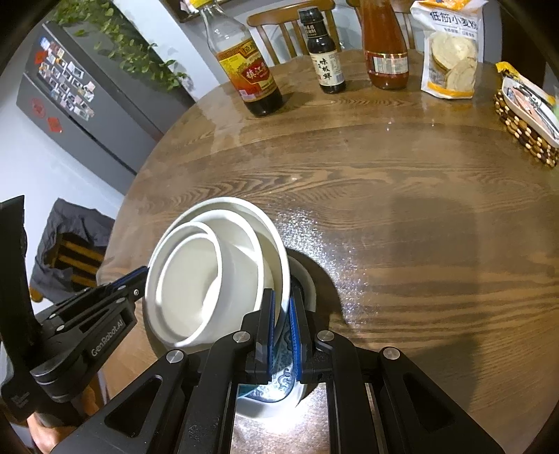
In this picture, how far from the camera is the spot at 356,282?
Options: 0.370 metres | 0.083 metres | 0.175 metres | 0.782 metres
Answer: 0.175 metres
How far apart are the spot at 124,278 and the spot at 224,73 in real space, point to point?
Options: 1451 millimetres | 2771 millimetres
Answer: 1451 millimetres
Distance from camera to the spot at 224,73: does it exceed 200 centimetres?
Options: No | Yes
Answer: No
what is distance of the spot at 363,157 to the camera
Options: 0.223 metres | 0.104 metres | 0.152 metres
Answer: 0.223 metres
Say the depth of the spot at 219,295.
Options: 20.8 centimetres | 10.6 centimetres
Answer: 10.6 centimetres
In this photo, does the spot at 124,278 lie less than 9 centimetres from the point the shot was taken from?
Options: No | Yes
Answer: No
